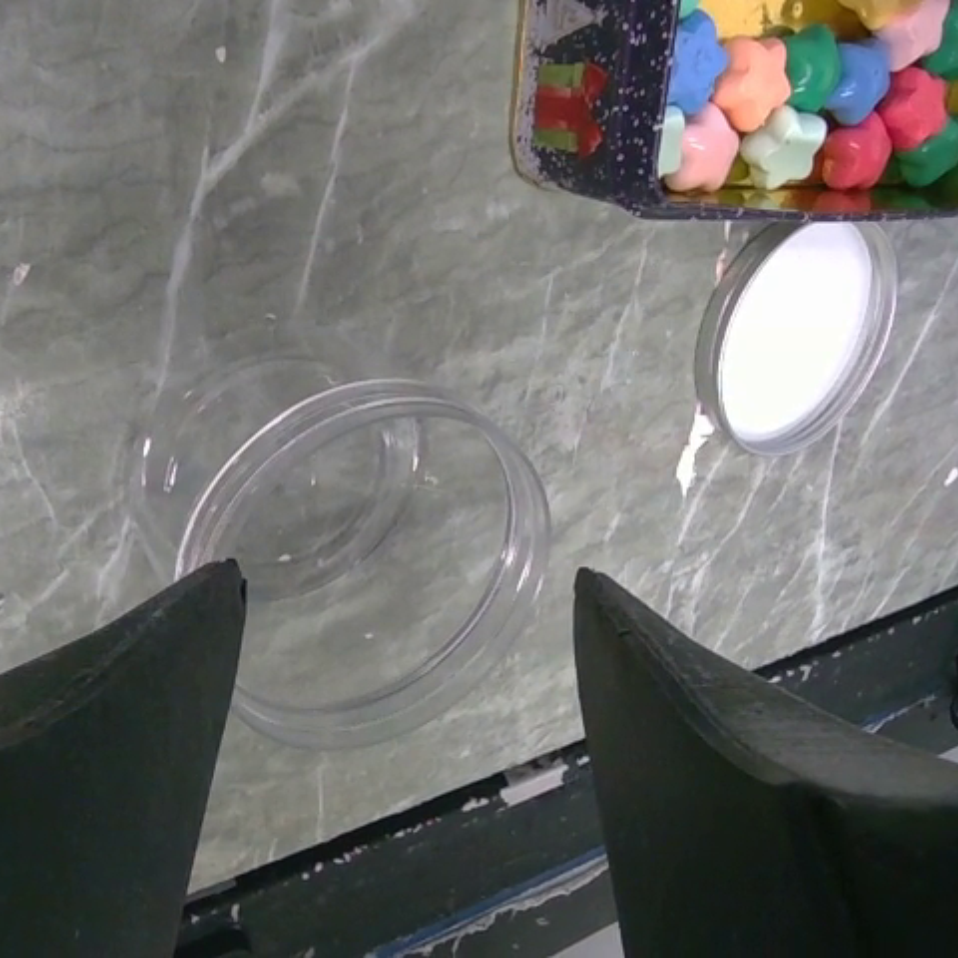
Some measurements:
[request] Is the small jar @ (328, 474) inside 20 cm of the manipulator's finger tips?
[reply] yes
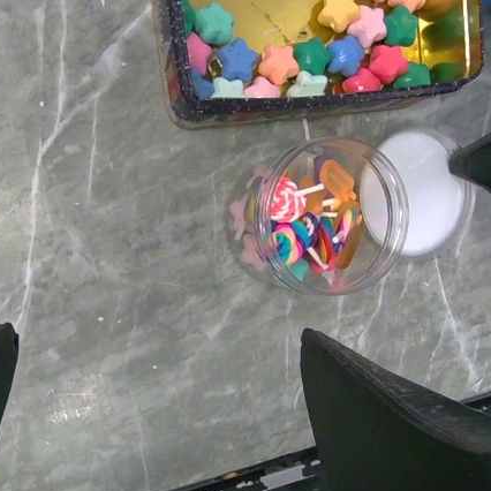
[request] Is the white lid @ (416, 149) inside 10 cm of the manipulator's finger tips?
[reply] no
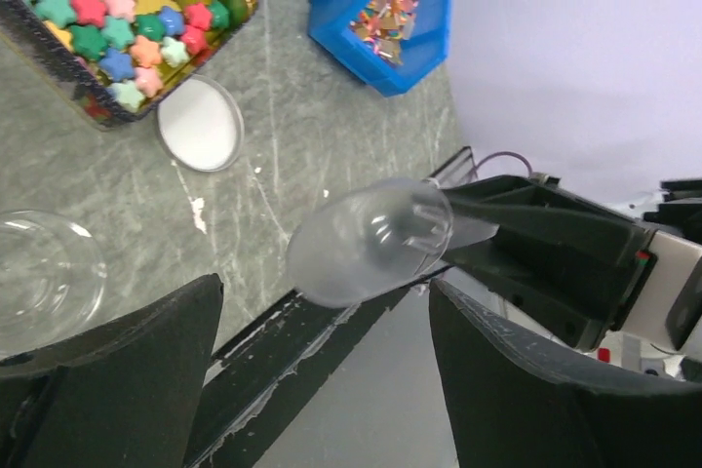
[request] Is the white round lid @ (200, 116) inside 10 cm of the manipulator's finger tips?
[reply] no
